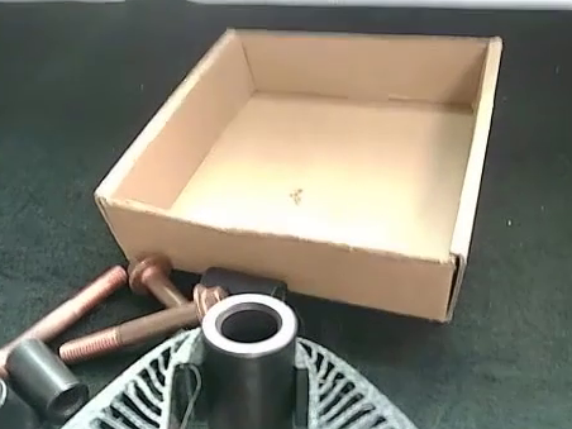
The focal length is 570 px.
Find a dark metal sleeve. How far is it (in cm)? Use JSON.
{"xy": [248, 389], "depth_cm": 11.4}
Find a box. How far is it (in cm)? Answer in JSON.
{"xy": [330, 151], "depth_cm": 32.2}
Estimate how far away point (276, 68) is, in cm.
35.6
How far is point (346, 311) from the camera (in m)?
0.256
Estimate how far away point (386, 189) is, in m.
0.292
